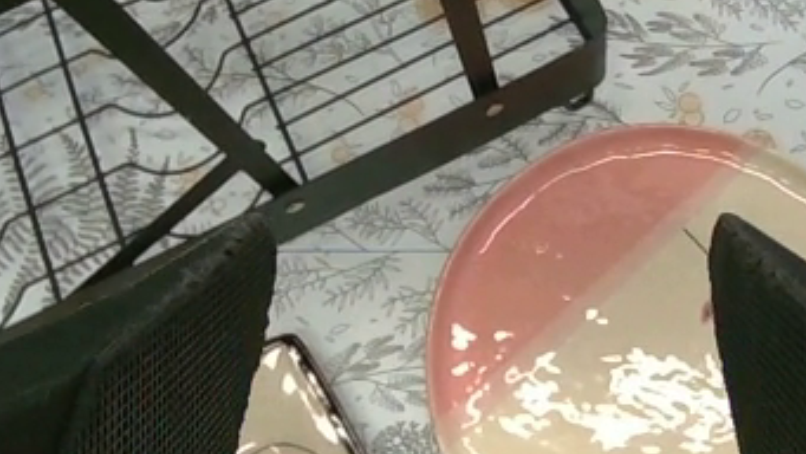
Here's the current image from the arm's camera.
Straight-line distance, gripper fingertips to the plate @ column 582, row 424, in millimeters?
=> 272 mm
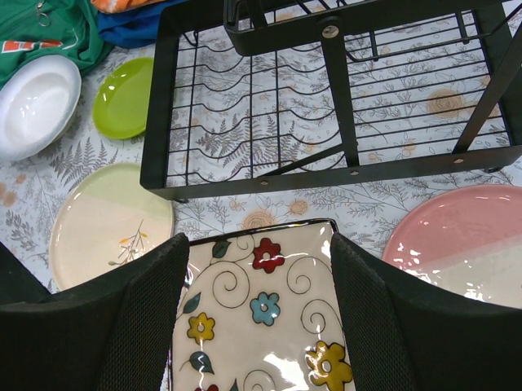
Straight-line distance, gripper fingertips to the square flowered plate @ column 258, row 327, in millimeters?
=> 236 mm
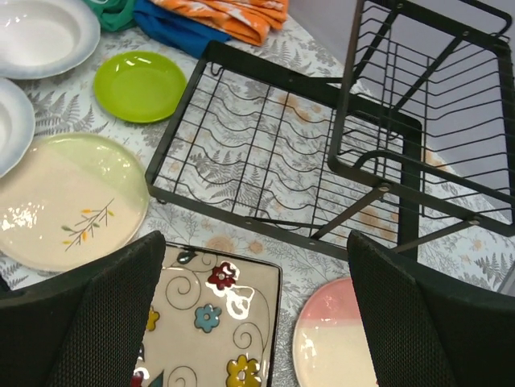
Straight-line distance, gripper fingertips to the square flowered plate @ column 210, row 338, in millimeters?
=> 320 mm
